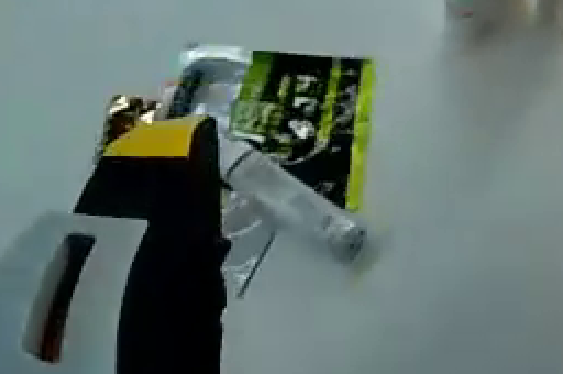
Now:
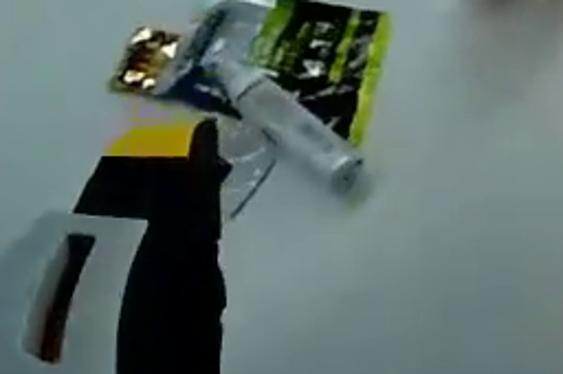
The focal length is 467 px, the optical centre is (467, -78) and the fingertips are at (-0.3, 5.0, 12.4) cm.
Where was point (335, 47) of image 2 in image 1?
[320, 103]
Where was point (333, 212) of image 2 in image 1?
[337, 282]
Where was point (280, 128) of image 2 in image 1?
[273, 202]
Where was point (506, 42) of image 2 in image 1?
[497, 81]
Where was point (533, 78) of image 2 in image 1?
[527, 115]
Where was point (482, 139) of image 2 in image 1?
[484, 190]
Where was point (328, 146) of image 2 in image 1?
[326, 217]
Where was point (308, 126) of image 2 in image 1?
[303, 197]
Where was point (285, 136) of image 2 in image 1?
[280, 209]
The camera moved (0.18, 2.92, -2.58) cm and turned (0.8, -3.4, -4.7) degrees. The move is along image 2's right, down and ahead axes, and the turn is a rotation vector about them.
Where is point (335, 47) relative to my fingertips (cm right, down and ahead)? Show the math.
Same point in image 1: (320, 103)
Lens distortion: too large to triangulate
Depth by eye ≈ 32.2 cm
Right of the camera ≈ -9.6 cm
Down from the camera ≈ 9.1 cm
From the fingertips = (right, down, depth) - fingertips = (-9.6, 9.1, 32.2) - (-0.3, 5.0, 12.4) = (-9.3, 4.1, 19.8) cm
Would the fingertips close on that exact spot? no
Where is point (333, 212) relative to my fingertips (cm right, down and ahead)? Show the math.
Same point in image 1: (337, 282)
Lens distortion: too large to triangulate
Depth by eye ≈ 22.2 cm
Right of the camera ≈ -7.7 cm
Down from the camera ≈ 16.6 cm
From the fingertips = (right, down, depth) - fingertips = (-7.7, 16.6, 22.2) - (-0.3, 5.0, 12.4) = (-7.4, 11.6, 9.8) cm
Would the fingertips close on that exact spot? no
